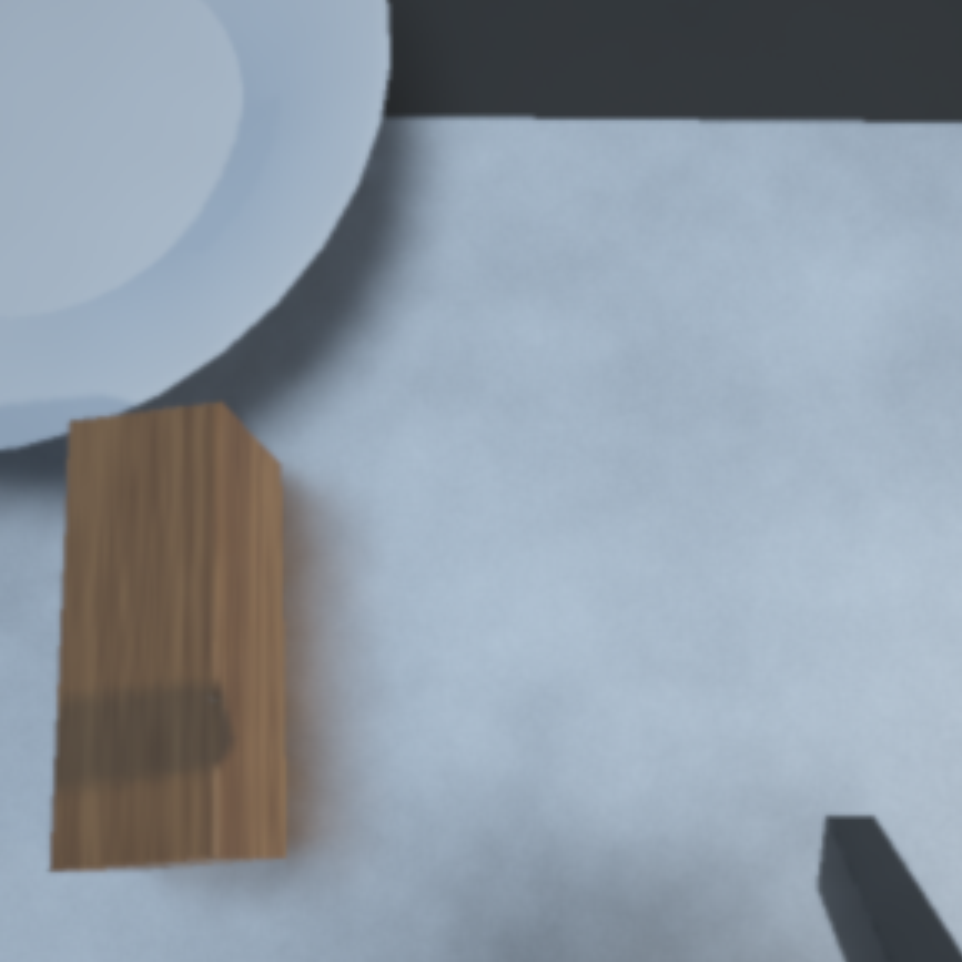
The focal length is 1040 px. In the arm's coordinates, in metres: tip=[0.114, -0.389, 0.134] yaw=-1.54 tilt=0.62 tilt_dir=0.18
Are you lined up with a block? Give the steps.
Block: pixel (171, 647)
Spot straight below the gripper: (469, 851)
Offset right in the picture: about -0.044 m
Offset up in the picture: about 0.031 m
Picture right, in the arm's axes = (cos(yaw), sin(yaw)) = (cos(-1.54), sin(-1.54)) = (0.031, -1.000)
Picture up, in the arm's axes = (-sin(yaw), cos(yaw)) = (1.000, 0.031)
Move = offset right * picture right + offset up * picture up = -0.044 * (0.031, -1.000) + 0.031 * (1.000, 0.031) = (0.030, 0.045) m
New position = tip + move = (0.114, -0.389) + (0.030, 0.045) = (0.144, -0.344) m
Distance to move = sqrt(0.030^2 + 0.045^2) = 0.054 m
Lined up (within 0.02 m)? 0.054 >= 0.02, so no
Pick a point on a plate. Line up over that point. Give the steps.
Plate: pixel (18, 121)
Spot straight below the gripper: (469, 851)
Offset right in the picture: about -0.104 m
Offset up in the picture: about 0.155 m
Picture right, in the arm's axes = (cos(yaw), sin(yaw)) = (cos(-1.54), sin(-1.54)) = (0.031, -1.000)
Picture up, in the arm's axes = (-sin(yaw), cos(yaw)) = (1.000, 0.031)
Move = offset right * picture right + offset up * picture up = -0.104 * (0.031, -1.000) + 0.155 * (1.000, 0.031) = (0.152, 0.109) m
New position = tip + move = (0.114, -0.389) + (0.152, 0.109) = (0.266, -0.280) m
Distance to move = sqrt(0.152^2 + 0.109^2) = 0.187 m
Already lined up (within 0.02 m)? 0.187 >= 0.02, so no
